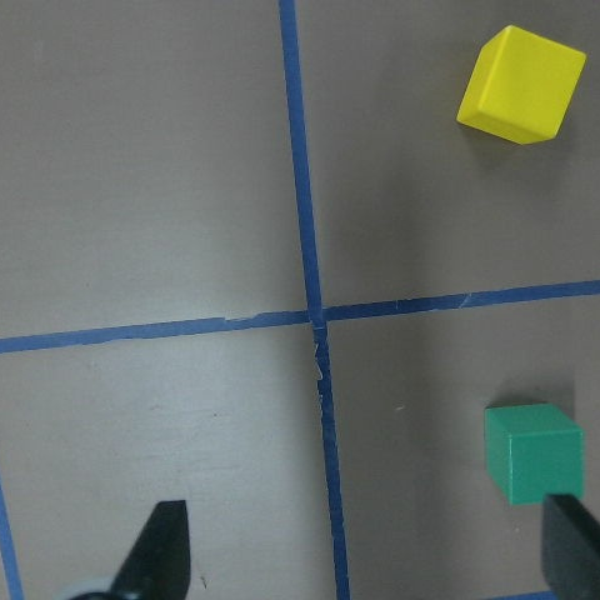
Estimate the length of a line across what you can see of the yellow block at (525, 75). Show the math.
Real size ≈ 6.0 cm
Endpoints: (502, 137), (540, 37)
Size in the image = √((540 − 502)² + (137 − 37)²) = 107 px
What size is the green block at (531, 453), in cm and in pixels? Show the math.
Real size ≈ 6.5 cm
Endpoints: (486, 456), (583, 450)
Size in the image = √((583 − 486)² + (456 − 450)²) = 97 px
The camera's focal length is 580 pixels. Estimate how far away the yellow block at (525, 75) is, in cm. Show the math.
Depth = focal length × real size ÷ size in the image = 580 × 6.0 ÷ 107 = 32.5 cm
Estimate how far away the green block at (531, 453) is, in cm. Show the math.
Depth = focal length × real size ÷ size in the image = 580 × 6.5 ÷ 97 = 38.9 cm
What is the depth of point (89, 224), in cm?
37.9
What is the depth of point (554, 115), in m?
0.331
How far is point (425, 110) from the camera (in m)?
0.375
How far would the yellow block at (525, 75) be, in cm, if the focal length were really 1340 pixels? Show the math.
Depth = focal length × real size ÷ size in the image = 1340 × 6.0 ÷ 107 = 75.1 cm
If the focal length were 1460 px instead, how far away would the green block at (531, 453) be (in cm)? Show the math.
Depth = focal length × real size ÷ size in the image = 1460 × 6.5 ÷ 97 = 97.8 cm
